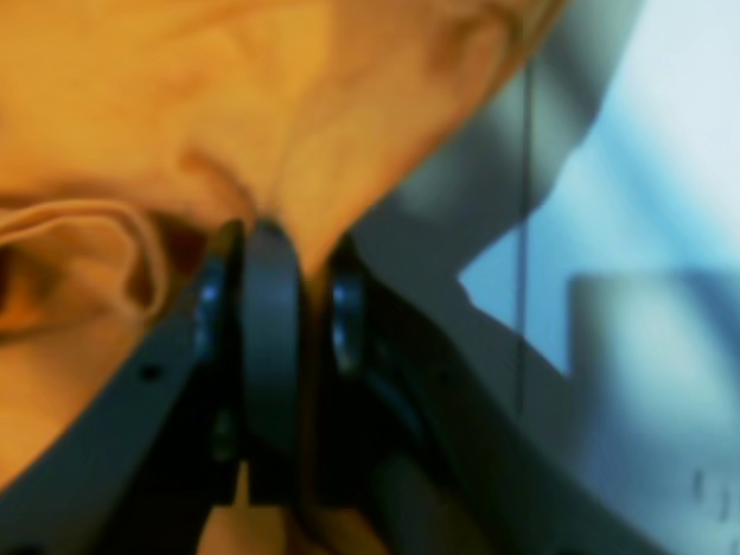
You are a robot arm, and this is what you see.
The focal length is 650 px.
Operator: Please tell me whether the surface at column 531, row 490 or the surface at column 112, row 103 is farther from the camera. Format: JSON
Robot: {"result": "surface at column 112, row 103"}
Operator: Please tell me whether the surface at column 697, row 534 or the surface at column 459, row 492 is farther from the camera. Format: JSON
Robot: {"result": "surface at column 697, row 534"}
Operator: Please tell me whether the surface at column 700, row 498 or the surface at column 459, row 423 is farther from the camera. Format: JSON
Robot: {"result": "surface at column 700, row 498"}
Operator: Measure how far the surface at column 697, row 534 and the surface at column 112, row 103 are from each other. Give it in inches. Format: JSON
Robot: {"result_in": 5.6}
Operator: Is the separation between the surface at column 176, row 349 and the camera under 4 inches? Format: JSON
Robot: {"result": true}
